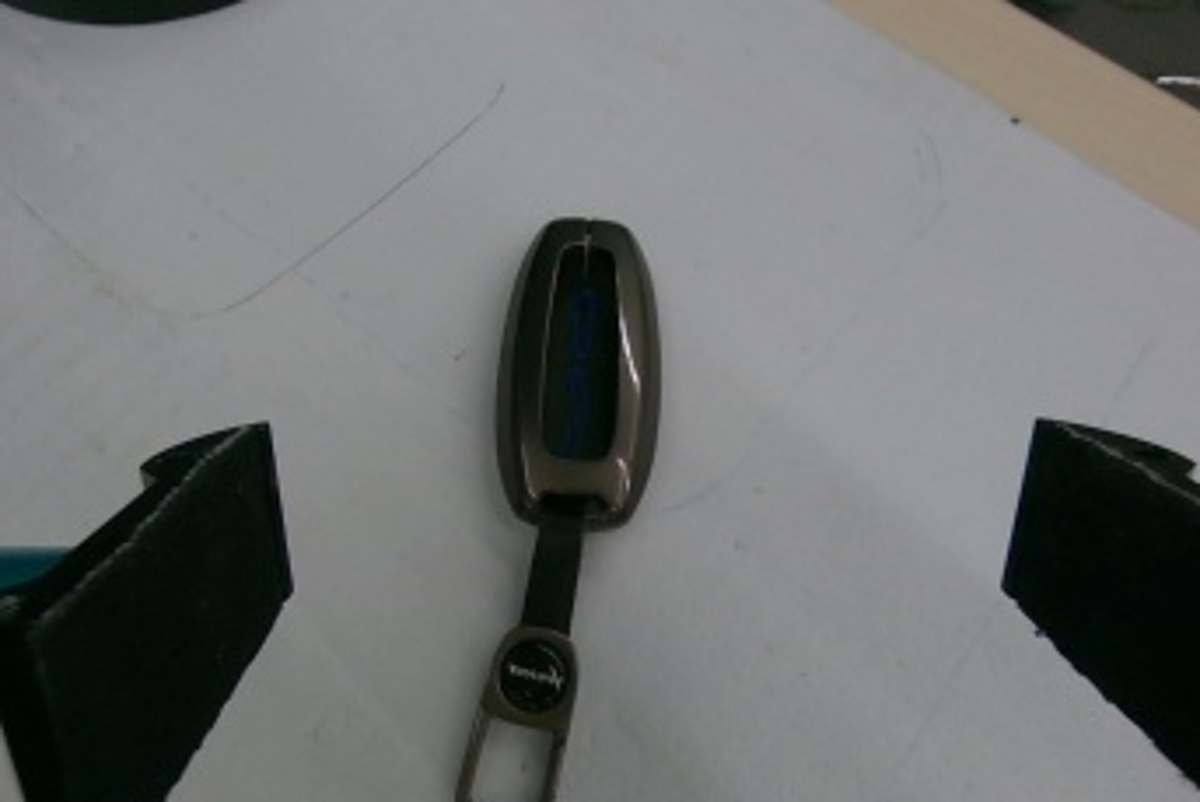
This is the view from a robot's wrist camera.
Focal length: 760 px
Would a finger opening of 4 cm be too small for the round black badge? Yes or no? no
i want the round black badge at (533, 667) where the dark car key at (582, 344) is. how far left/right, up/down and forward/back in camera terms? Use cm. No need to be exact. right: 1 cm, up: 7 cm, forward: 3 cm
